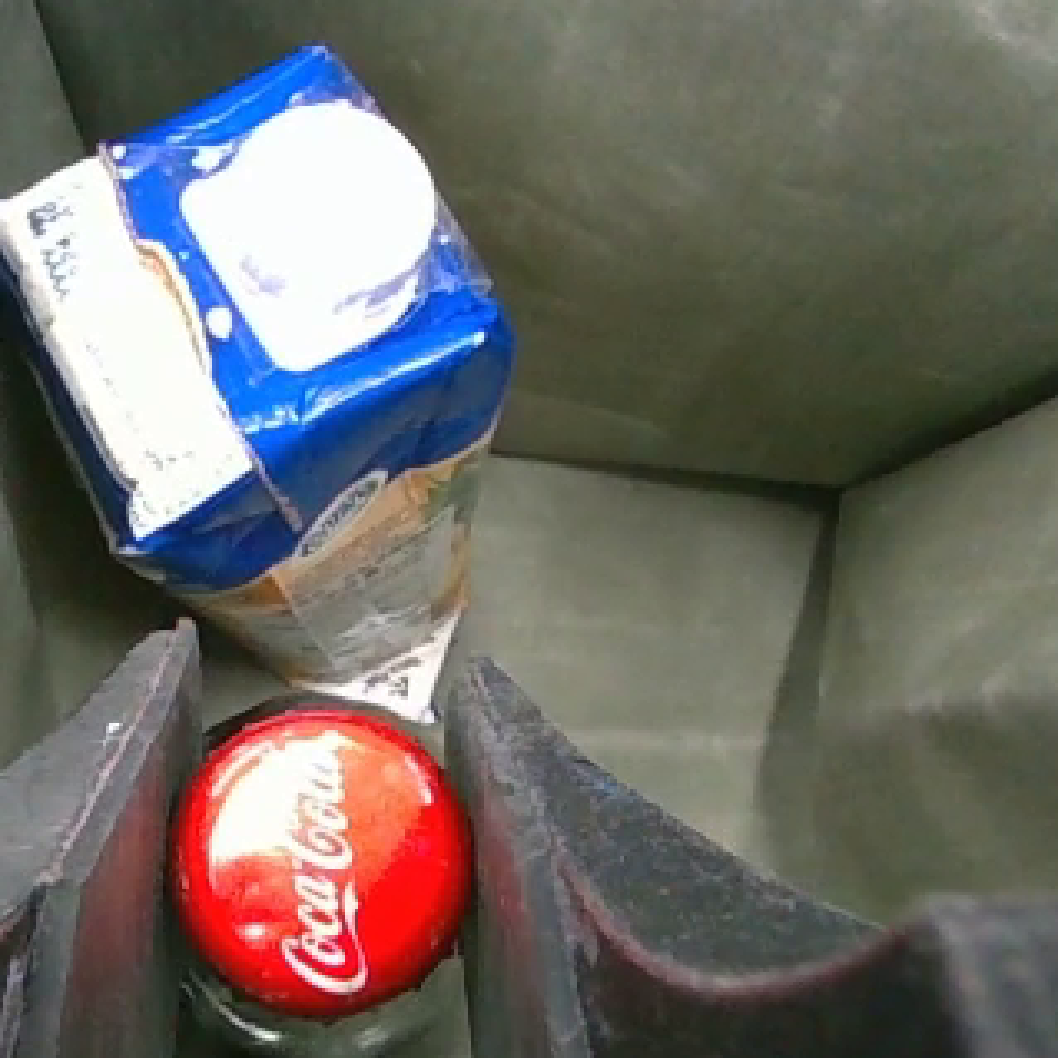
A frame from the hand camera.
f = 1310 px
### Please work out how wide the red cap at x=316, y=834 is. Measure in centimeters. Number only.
2.6

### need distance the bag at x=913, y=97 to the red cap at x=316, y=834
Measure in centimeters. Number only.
17.3

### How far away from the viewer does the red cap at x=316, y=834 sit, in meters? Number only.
0.112

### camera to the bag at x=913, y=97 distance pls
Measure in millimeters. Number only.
217

